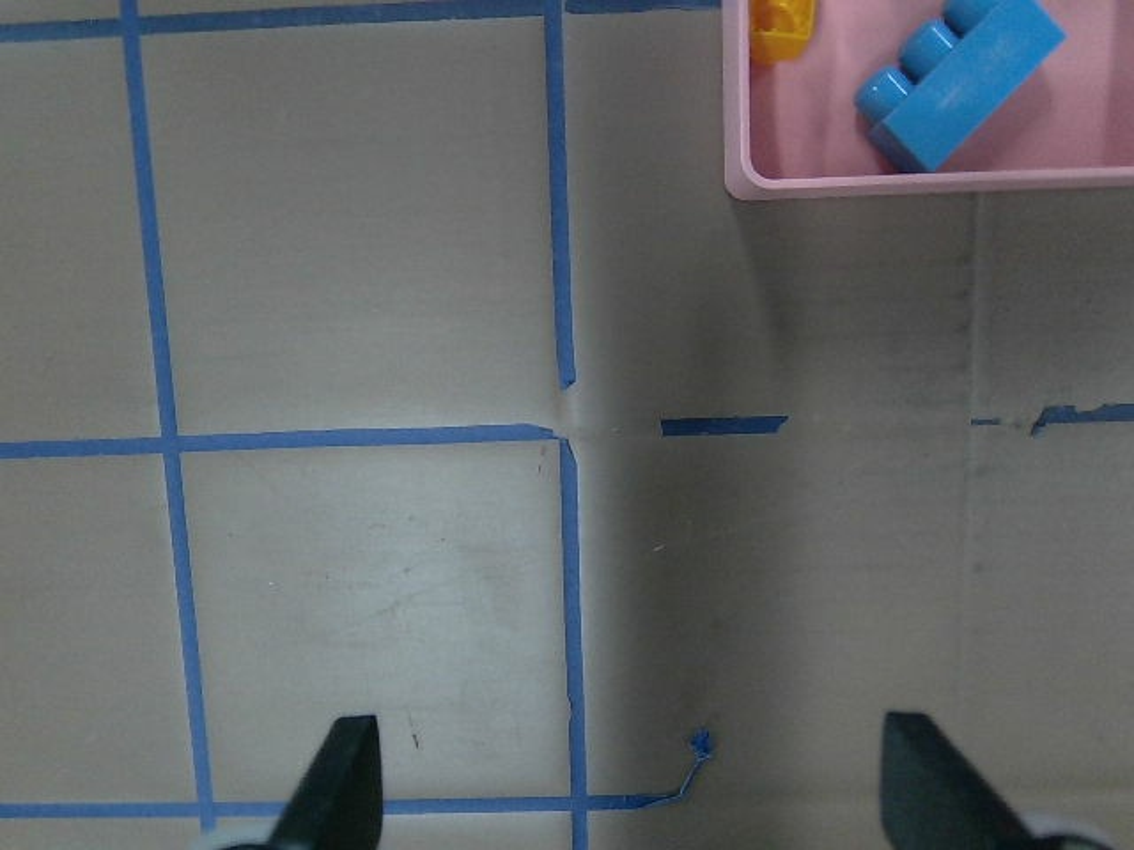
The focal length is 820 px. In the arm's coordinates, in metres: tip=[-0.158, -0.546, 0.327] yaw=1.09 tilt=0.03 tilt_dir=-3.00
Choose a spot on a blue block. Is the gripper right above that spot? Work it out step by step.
Blue block: at (966, 61)
Going straight down, the gripper lands at: (605, 473)
Gap right in the image ≈ 0.189 m
Gap up in the image ≈ 0.218 m
Image right, in the arm's axes = (cos(yaw), sin(yaw)) = (cos(1.09), sin(1.09)) = (0.462, 0.887)
Image up, in the arm's axes = (-sin(yaw), cos(yaw)) = (-0.887, 0.462)
Move = gap right × image right + gap up × image up = 0.189 × (0.462, 0.887) + 0.218 × (-0.887, 0.462) = (-0.106, 0.268) m
New position = tip + move = (-0.158, -0.546) + (-0.106, 0.268) = (-0.264, -0.278) m
Length of the move = √((-0.106)² + 0.268²) = 0.288 m
Lined up (within 0.02 m)? 0.288 ≥ 0.02, so no
